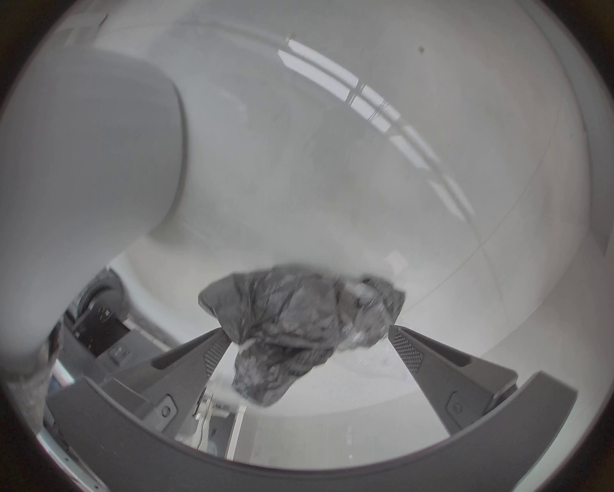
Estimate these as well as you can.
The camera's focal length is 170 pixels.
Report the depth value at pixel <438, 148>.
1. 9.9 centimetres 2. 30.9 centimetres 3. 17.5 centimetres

1

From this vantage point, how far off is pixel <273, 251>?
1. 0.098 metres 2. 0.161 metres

2

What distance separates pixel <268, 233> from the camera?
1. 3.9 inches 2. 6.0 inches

2

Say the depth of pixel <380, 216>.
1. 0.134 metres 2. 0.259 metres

1

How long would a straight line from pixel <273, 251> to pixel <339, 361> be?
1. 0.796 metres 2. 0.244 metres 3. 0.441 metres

2

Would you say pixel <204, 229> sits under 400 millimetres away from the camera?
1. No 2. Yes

2

